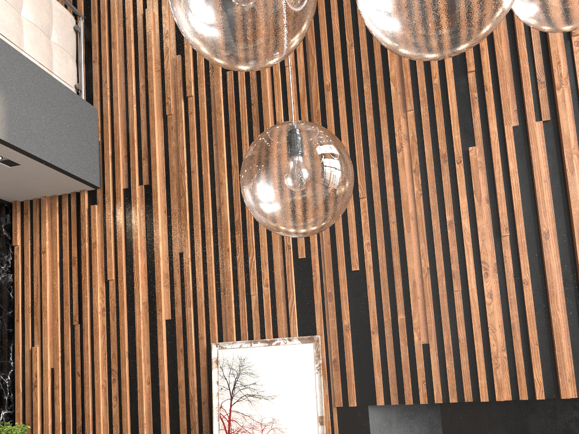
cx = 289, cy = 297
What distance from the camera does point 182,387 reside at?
3.33 meters

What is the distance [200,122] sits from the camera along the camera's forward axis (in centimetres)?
346

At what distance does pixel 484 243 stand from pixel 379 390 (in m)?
1.08

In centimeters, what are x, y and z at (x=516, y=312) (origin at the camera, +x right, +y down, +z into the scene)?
(131, 9, 286)

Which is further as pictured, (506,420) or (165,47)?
(165,47)

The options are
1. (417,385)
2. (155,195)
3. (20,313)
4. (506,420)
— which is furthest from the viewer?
(20,313)

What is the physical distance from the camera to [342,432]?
307cm

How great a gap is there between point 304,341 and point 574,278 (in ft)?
5.25

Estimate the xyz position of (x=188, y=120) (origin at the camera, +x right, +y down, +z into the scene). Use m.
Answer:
(-0.72, -1.26, 3.51)

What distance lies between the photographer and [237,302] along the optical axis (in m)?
3.30

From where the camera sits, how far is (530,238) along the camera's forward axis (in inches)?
114

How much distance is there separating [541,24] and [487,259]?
2063 millimetres

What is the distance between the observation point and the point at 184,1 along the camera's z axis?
0.72 m

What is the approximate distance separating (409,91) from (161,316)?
7.16ft

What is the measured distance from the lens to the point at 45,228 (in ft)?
12.1

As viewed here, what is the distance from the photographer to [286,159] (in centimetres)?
93

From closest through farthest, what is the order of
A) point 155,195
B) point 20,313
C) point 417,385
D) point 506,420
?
1. point 417,385
2. point 506,420
3. point 155,195
4. point 20,313

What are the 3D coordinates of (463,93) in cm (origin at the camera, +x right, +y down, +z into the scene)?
(108, -126, 305)

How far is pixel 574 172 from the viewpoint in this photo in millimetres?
2823

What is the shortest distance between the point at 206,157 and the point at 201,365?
56.3 inches

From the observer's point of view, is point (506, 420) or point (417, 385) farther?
point (506, 420)

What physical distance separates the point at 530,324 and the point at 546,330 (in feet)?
0.33

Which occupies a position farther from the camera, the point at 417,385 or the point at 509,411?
the point at 509,411
